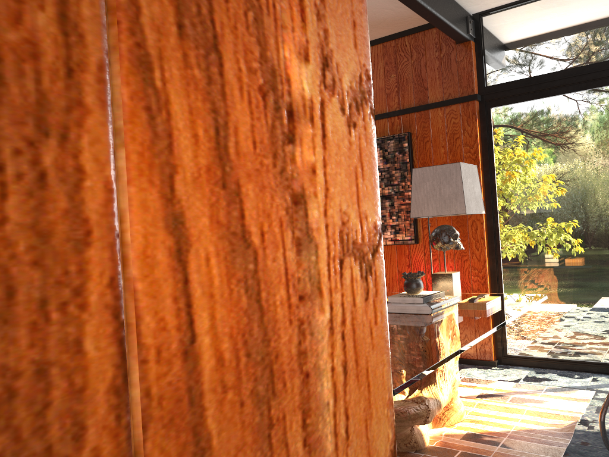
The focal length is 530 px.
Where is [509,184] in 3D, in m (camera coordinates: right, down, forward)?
(1.47, -0.32, 3.78)

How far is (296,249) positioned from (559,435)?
2804mm

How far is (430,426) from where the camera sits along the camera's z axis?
269 cm

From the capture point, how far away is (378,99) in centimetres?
429

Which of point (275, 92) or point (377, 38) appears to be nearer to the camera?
point (275, 92)

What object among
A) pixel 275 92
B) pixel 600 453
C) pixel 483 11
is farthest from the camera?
pixel 483 11

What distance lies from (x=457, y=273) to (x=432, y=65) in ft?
6.03

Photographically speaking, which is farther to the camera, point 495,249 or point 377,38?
point 377,38

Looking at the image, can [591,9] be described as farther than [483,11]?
No

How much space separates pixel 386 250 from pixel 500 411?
5.49 feet

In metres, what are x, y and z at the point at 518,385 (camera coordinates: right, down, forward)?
(1.35, 0.99, 3.33)

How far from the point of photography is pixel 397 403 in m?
2.31

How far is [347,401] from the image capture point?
230 millimetres

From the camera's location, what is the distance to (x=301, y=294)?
0.21 m

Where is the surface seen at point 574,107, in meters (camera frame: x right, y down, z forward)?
(1.80, -0.81, 3.52)

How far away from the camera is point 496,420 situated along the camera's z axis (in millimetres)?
2764

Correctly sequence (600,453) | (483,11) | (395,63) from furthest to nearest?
1. (395,63)
2. (483,11)
3. (600,453)

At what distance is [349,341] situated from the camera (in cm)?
23

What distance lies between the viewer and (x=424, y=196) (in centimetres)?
288

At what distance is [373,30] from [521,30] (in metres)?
1.07

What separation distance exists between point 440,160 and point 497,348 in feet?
4.75

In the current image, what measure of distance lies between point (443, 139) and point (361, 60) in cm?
390

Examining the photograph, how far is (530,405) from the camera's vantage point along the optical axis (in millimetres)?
2960
